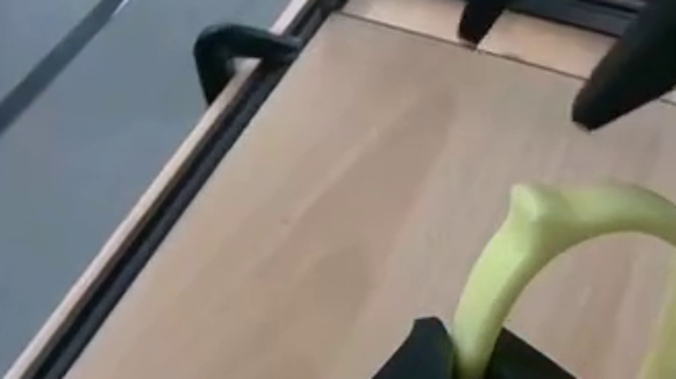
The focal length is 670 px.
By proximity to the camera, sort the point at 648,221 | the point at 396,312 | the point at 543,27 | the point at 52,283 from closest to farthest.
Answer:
1. the point at 648,221
2. the point at 396,312
3. the point at 543,27
4. the point at 52,283

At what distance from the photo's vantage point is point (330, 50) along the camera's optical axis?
0.315 m

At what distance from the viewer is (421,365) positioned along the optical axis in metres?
0.085

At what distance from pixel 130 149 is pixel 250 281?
1.453 meters

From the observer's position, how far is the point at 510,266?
0.085 m

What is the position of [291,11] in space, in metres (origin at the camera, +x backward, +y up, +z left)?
(-0.560, 0.144, 0.036)

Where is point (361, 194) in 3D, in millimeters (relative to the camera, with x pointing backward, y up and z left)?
(-262, -2, -10)

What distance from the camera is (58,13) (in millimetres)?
1954

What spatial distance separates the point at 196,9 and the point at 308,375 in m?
1.822

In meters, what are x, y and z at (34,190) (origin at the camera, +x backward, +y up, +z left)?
(-1.572, -0.006, 0.680)

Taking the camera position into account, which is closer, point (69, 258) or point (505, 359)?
point (505, 359)

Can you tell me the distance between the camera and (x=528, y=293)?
22.9 centimetres

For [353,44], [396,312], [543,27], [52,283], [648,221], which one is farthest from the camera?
[52,283]

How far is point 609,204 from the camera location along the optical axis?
8.2cm

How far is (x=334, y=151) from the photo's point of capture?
27.7 cm

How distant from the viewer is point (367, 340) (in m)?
0.224

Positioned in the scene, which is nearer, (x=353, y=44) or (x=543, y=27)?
(x=353, y=44)

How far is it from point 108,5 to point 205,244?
187.6 centimetres

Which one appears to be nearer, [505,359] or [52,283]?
[505,359]

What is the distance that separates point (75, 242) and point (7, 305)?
182mm

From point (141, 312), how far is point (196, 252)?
2.9 cm

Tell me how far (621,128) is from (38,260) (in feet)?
4.623

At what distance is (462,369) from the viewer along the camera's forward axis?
8.9 centimetres
